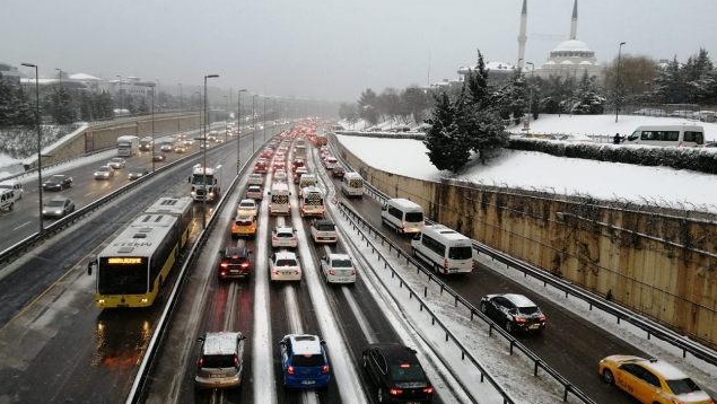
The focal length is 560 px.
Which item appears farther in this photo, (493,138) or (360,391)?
(493,138)

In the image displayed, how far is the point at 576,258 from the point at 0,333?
25498mm

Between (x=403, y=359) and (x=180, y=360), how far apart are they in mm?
7631

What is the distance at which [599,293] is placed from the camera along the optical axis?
2697 cm

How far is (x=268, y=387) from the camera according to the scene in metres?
16.9

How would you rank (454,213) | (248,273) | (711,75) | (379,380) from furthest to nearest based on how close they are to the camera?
(711,75) > (454,213) > (248,273) > (379,380)

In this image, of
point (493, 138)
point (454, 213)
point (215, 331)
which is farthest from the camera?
point (493, 138)

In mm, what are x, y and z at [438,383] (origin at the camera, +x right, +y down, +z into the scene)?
(2551, 5768, 17857)

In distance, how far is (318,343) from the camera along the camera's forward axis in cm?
1733

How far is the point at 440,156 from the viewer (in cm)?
5059

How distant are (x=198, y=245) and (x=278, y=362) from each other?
51.7ft

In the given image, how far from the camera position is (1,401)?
51.0 ft

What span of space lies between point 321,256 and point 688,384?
833 inches

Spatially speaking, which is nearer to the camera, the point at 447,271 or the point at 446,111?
the point at 447,271

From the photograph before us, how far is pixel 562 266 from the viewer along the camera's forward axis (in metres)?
29.6

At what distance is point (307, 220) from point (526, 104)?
45.6 metres

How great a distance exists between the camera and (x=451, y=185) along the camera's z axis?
139 ft

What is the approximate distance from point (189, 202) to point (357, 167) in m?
40.2

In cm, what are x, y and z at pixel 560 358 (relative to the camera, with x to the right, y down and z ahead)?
(727, 563, 2018)

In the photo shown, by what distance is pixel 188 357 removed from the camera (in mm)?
19037

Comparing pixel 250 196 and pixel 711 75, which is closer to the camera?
pixel 250 196

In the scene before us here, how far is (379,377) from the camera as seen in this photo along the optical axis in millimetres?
16437

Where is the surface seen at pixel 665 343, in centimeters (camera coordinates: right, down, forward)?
(1186, 547, 2166)
